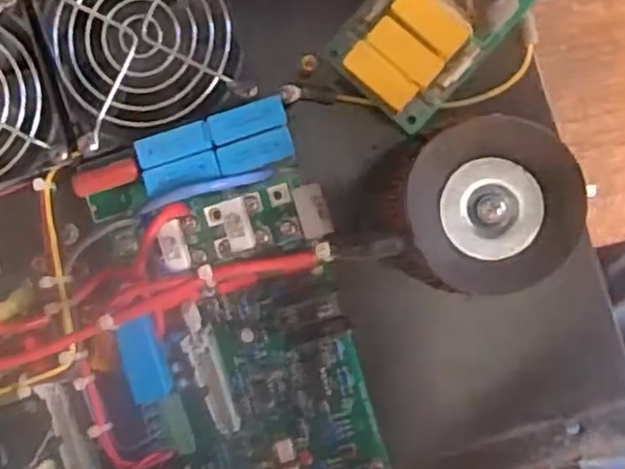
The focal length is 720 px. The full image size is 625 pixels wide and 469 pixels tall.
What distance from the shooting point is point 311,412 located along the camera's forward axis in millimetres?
319

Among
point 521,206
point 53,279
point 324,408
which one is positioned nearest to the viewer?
point 521,206

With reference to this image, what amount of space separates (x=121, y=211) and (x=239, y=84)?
78mm

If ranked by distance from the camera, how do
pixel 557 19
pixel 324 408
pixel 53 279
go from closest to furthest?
pixel 53 279, pixel 324 408, pixel 557 19

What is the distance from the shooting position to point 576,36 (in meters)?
0.36

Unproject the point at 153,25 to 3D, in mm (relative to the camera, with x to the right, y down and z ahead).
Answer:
(-67, -88, 297)

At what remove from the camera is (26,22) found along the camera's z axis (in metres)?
0.30

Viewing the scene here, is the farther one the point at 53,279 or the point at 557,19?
the point at 557,19

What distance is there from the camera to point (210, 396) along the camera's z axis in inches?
12.06

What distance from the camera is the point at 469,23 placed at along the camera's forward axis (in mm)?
306

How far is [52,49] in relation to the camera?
297 millimetres

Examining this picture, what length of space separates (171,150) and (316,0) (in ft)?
0.35

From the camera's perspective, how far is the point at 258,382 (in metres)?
0.32

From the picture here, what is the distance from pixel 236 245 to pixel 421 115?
0.10 metres

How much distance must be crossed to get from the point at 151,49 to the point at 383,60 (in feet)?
0.32

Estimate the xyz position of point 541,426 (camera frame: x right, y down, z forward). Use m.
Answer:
(0.101, 0.087, 0.340)

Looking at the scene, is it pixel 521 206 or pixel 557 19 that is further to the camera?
pixel 557 19

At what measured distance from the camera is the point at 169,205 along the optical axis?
29.6cm

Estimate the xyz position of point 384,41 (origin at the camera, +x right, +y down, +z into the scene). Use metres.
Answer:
(0.029, -0.080, 0.304)

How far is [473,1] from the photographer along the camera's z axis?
0.29 metres

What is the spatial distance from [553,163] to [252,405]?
0.523 ft

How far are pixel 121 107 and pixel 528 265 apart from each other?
17.2 cm
